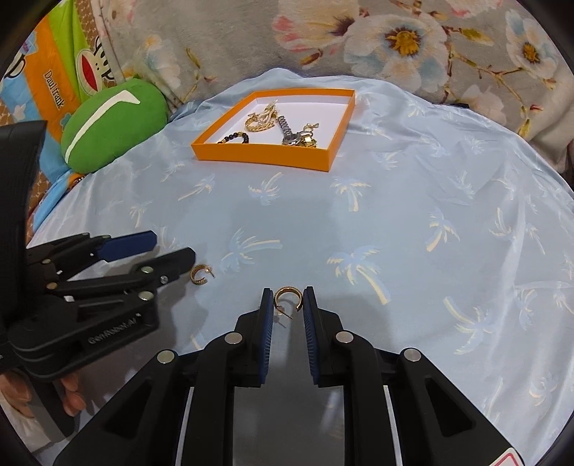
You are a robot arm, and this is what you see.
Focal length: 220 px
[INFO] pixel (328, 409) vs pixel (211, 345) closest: Pixel (211, 345)
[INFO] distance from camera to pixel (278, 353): 122 millimeters
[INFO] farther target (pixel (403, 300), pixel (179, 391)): Pixel (403, 300)
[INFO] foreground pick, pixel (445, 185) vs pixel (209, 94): Pixel (445, 185)
